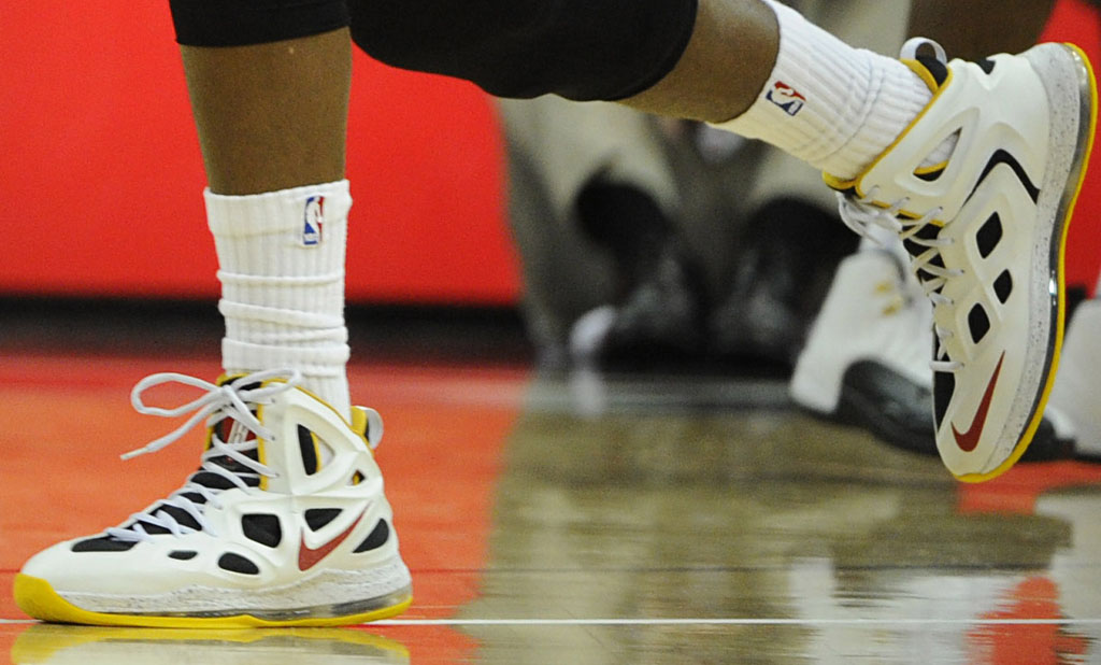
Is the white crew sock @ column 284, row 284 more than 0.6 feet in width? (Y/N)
N.
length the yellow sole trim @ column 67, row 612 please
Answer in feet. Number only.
1
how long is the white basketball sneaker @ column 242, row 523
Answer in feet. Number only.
1
